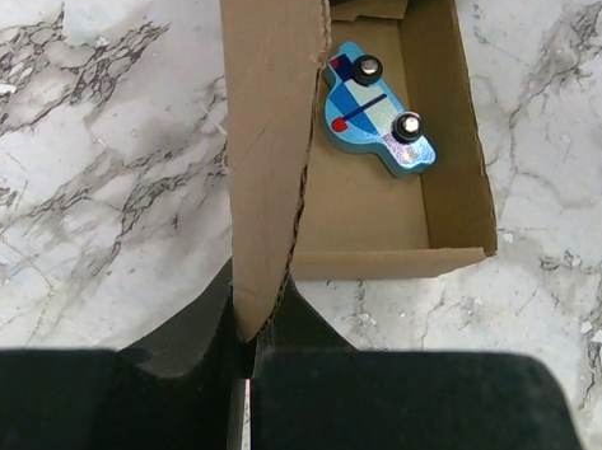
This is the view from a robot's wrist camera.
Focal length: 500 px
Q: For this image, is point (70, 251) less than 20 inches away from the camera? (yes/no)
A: yes
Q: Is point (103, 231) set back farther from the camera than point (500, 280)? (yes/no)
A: no
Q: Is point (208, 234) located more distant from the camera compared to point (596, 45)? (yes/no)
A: no
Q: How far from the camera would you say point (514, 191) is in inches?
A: 12.0 inches from the camera.
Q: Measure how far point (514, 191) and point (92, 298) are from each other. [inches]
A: About 9.7 inches, straight-line.
